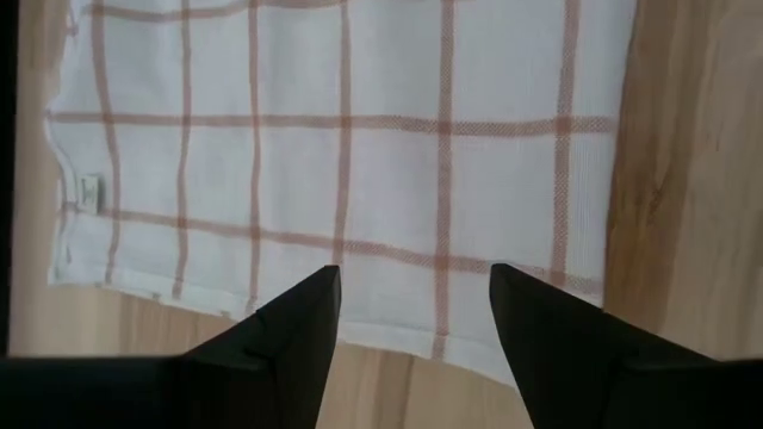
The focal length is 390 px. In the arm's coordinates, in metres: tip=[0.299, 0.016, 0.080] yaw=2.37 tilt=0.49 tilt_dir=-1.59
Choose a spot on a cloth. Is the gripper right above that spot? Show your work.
Cloth: pixel (372, 136)
Spot straight below the gripper: (466, 257)
Error right in the picture: about -0.049 m
Error up in the picture: about 0.063 m
Picture right, in the arm's axes = (cos(yaw), sin(yaw)) = (cos(2.37), sin(2.37)) = (-0.717, 0.697)
Picture up, in the arm's axes = (-sin(yaw), cos(yaw)) = (-0.697, -0.717)
Move = error right * picture right + error up * picture up = -0.049 * (-0.717, 0.697) + 0.063 * (-0.697, -0.717) = (-0.009, -0.079) m
New position = tip + move = (0.299, 0.016) + (-0.009, -0.079) = (0.290, -0.063) m
Length of the move = sqrt((-0.009)^2 + (-0.079)^2) = 0.080 m
Lined up (within 0.02 m)? 0.080 >= 0.02, so no
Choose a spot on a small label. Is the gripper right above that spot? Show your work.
Small label: pixel (88, 201)
Spot straight below the gripper: (466, 257)
Error right in the picture: about -0.266 m
Error up in the picture: about 0.033 m
Picture right, in the arm's axes = (cos(yaw), sin(yaw)) = (cos(2.37), sin(2.37)) = (-0.717, 0.697)
Picture up, in the arm's axes = (-sin(yaw), cos(yaw)) = (-0.697, -0.717)
Move = error right * picture right + error up * picture up = -0.266 * (-0.717, 0.697) + 0.033 * (-0.697, -0.717) = (0.168, -0.209) m
New position = tip + move = (0.299, 0.016) + (0.168, -0.209) = (0.467, -0.193) m
Length of the move = sqrt(0.168^2 + (-0.209)^2) = 0.268 m
Lined up (within 0.02 m)? 0.268 >= 0.02, so no
